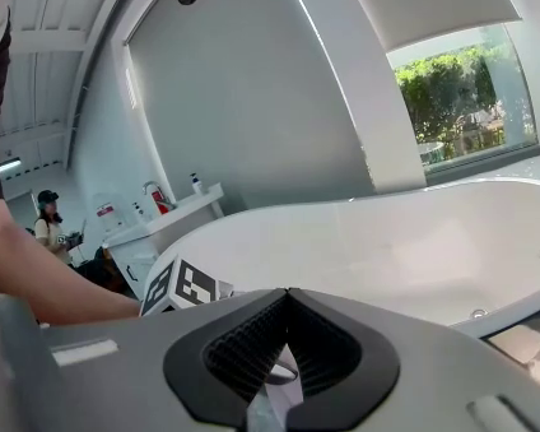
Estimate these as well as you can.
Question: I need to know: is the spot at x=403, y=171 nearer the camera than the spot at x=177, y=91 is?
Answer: yep

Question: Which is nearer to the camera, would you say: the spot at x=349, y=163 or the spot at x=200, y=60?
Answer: spot at x=349, y=163

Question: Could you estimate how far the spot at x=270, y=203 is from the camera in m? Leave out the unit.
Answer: 1.163

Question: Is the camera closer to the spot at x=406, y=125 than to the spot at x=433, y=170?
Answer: yep

